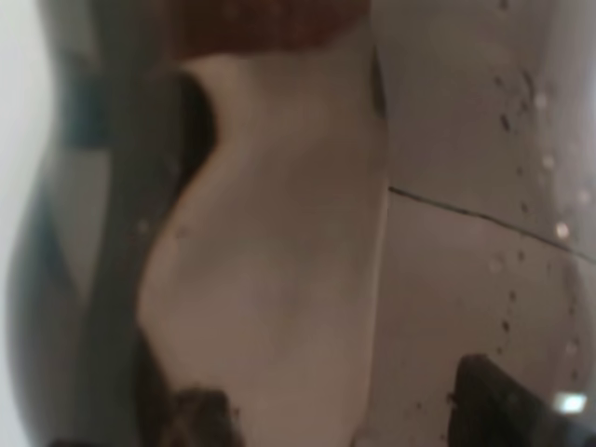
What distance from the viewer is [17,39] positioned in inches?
8.24

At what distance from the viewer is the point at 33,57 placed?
217 millimetres

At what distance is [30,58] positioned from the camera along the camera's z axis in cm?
21.6

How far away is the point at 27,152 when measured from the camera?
22.7 centimetres

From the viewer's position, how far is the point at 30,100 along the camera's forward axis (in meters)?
0.22

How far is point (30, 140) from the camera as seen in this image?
22.6 centimetres
